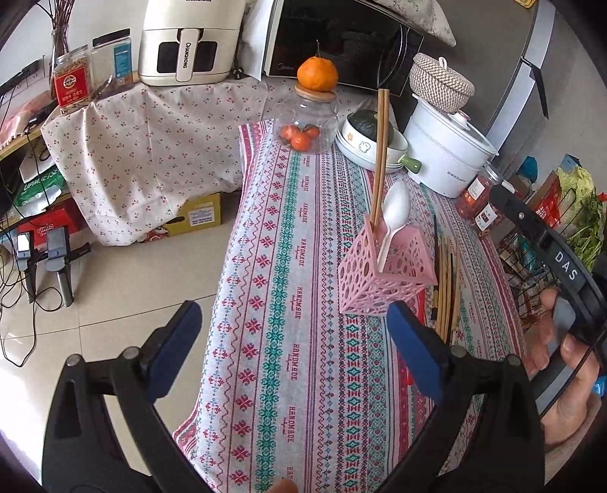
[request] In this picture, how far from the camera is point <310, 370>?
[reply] about 0.217 m
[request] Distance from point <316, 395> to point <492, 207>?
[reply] about 0.511 m
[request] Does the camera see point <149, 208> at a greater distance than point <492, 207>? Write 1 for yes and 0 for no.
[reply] 1
